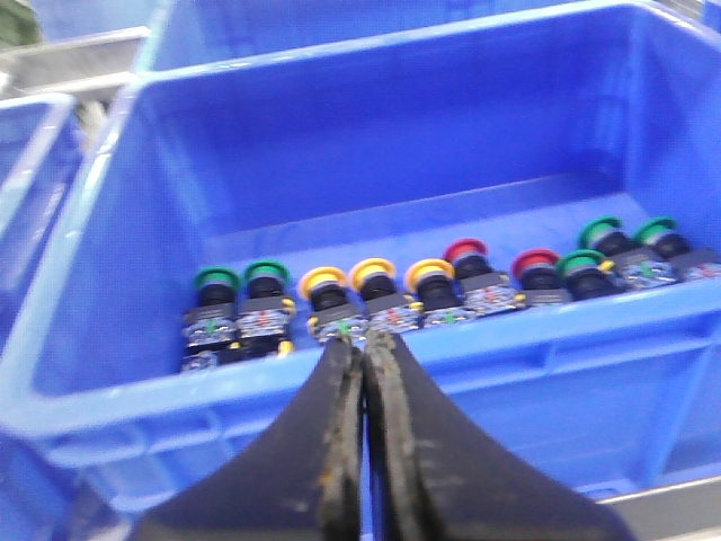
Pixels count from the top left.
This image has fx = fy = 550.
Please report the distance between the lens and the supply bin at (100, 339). approximately 28.3 cm
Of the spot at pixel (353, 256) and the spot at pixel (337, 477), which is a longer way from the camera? the spot at pixel (353, 256)
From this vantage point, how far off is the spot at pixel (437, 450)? approximately 6.9 cm
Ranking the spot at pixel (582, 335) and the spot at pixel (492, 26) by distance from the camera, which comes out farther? the spot at pixel (492, 26)
